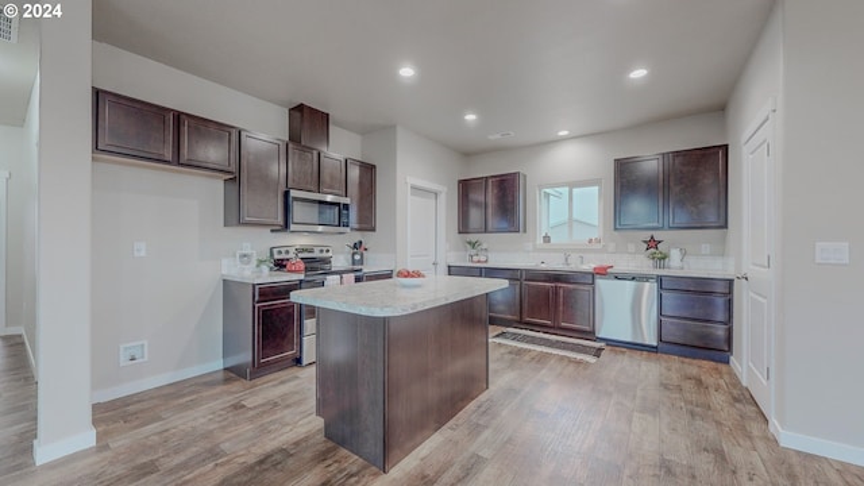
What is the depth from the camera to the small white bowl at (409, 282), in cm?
255.5
